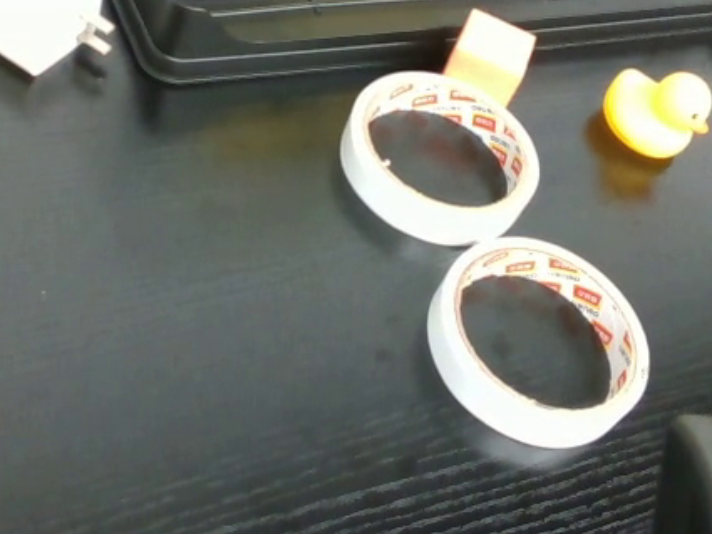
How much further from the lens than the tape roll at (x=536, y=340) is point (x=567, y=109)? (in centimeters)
Approx. 10.9 cm
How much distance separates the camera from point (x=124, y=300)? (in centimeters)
Approx. 39.5 cm
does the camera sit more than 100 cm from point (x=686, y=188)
No
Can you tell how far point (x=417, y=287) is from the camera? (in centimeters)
Approx. 44.3 cm
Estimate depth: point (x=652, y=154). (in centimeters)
Approx. 54.1 cm
